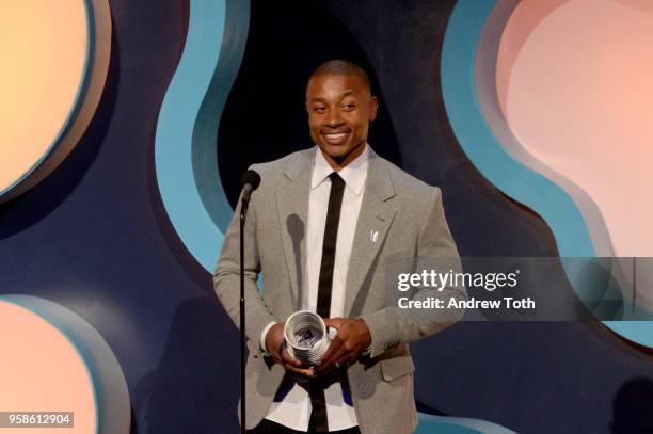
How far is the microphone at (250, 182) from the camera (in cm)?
538.7
